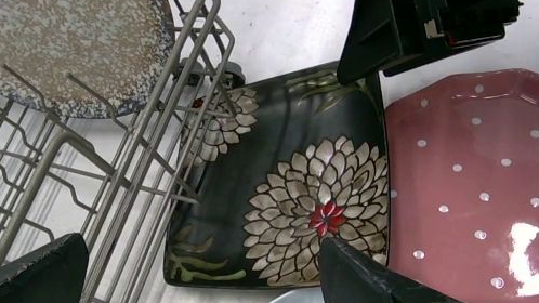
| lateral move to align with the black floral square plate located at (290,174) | 6.8cm to the right |
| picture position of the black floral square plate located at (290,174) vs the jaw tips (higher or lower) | higher |
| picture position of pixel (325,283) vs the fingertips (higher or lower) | lower |
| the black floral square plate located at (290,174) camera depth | 36.5cm |
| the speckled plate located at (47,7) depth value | 35.5cm |
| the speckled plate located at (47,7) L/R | left |
